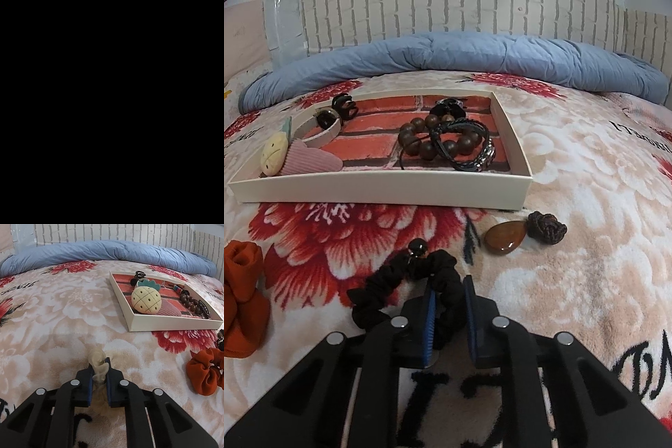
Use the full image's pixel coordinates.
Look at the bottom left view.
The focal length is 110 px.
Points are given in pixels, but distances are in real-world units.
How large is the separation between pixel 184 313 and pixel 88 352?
0.25 meters

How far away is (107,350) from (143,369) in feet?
0.18

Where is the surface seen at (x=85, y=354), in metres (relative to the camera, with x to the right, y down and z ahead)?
(-0.036, 0.025, 0.146)

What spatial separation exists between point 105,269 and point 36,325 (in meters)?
0.39

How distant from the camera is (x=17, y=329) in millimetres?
159

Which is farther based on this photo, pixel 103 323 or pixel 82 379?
pixel 103 323

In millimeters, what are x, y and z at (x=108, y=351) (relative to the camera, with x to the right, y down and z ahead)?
(-5, 21, 155)

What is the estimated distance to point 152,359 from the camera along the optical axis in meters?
0.15

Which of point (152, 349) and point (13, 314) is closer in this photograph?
point (152, 349)

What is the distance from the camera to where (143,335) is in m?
0.18

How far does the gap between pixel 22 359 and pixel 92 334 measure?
117 mm

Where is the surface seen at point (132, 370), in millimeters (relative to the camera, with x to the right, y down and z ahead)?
(28, 45, 139)

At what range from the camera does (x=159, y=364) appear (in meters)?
0.15

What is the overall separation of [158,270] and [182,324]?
52.7 cm

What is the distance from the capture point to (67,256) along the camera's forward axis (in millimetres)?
517

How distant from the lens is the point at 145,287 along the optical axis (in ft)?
0.64

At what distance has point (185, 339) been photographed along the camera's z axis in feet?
0.61

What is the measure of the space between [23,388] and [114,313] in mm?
198

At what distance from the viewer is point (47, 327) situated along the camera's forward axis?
0.17 m

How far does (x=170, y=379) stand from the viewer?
132 millimetres

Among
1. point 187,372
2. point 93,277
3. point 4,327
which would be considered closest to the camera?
point 187,372

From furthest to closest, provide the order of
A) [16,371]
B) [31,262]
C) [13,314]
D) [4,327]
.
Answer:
[31,262] → [13,314] → [4,327] → [16,371]

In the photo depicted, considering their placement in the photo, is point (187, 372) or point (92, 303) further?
point (92, 303)
